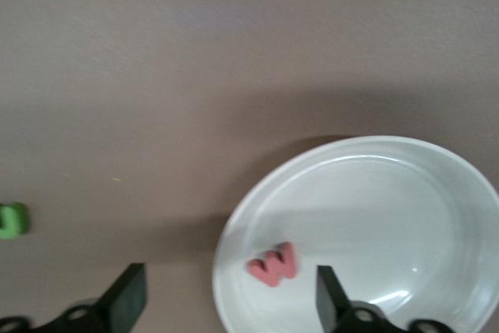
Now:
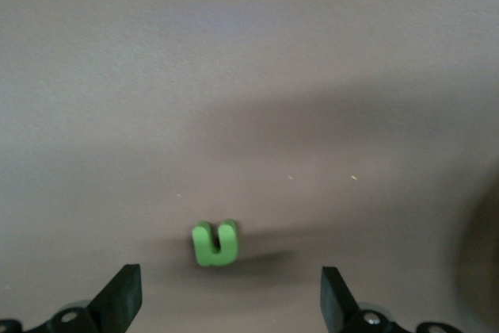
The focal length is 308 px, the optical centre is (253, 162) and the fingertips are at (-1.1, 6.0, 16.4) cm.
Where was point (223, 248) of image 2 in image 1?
[5, 226]
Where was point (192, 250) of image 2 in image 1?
out of view
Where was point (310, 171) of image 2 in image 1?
[80, 170]
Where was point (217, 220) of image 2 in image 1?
[7, 202]
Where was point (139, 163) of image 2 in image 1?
out of view
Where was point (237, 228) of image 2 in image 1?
[23, 211]
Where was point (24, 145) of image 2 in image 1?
out of view
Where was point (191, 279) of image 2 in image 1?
out of view
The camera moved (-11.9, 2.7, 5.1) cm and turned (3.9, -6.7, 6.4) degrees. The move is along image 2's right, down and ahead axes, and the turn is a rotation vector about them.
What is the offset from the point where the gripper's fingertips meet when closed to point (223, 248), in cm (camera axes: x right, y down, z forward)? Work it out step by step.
Match in image 1: (5, 226)
Lens distortion: small
Corrected for the turn = (5, 226) rotated by (-3.9, 6.7, -6.4) degrees = (65, 266)
Shift in x = 65 − 223 = -158 px
Pixels from centre = 65 − 253 = -188 px
Depth = (focal length × move right − pixels from centre × move ahead) / shift = (308 × (-11.9) − (-188) × 5.1) / (-158) = (-3665.2 − (-958.8)) / (-158) = -2706.4 / (-158) = 17.1 cm
Right of the camera = (x − centre x) × depth / focal length = (223 − 253) × 17.1 / 308 = -1.7 cm
Down from the camera = (y − centre y) × depth / focal length = (248 − 162) × 17.1 / 308 = 4.8 cm
From the fingertips = (right, down, depth) − fingertips = (-1.7, 4.8, 17.1) − (-1.1, 6.0, 16.4) = (-0.6, -1.2, 0.7) cm
If I closed now, would that point be between the fingertips? maybe
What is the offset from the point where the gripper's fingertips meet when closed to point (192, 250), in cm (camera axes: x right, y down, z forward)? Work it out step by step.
Match in image 1: out of view, so can't triangulate
Estimated depth ≈ 17.8 cm
Right of the camera = (x − centre x) × depth / focal length = (192 − 253) × 17.8 / 308 = -3.5 cm
Down from the camera = (y − centre y) × depth / focal length = (250 − 162) × 17.8 / 308 = 5.1 cm
From the fingertips = (right, down, depth) − fingertips = (-3.5, 5.1, 17.8) − (-1.1, 6.0, 16.4) = (-2.4, -0.9, 1.4) cm
If I closed now, would that point be between the fingertips? no
